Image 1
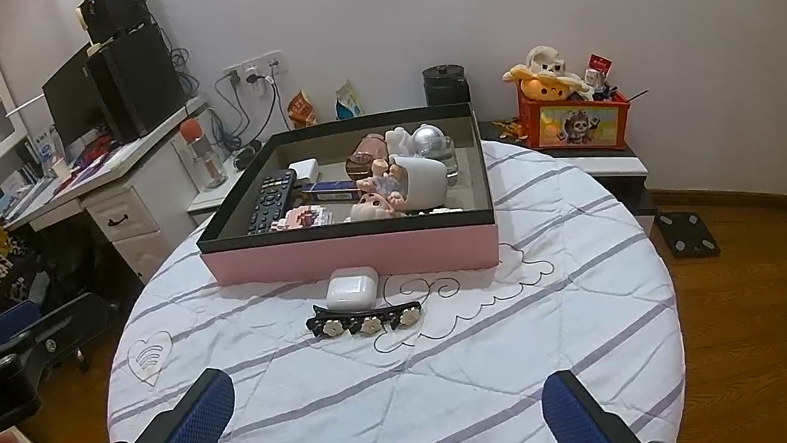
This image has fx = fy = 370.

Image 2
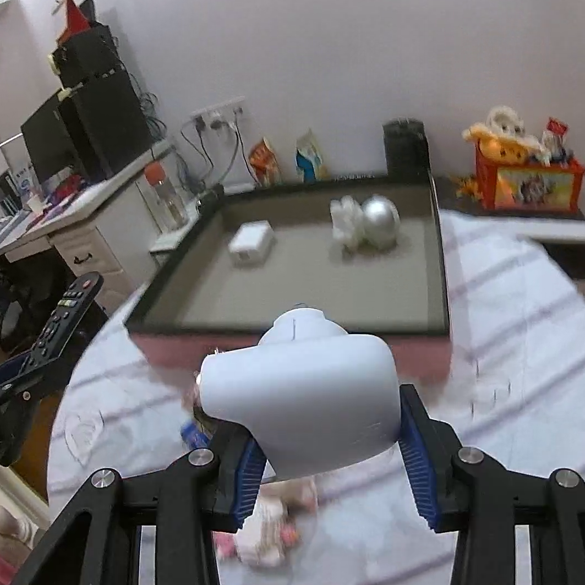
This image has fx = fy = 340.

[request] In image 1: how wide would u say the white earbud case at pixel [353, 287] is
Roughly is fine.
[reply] 41 mm.
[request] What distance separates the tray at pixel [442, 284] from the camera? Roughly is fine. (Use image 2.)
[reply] 236 mm.
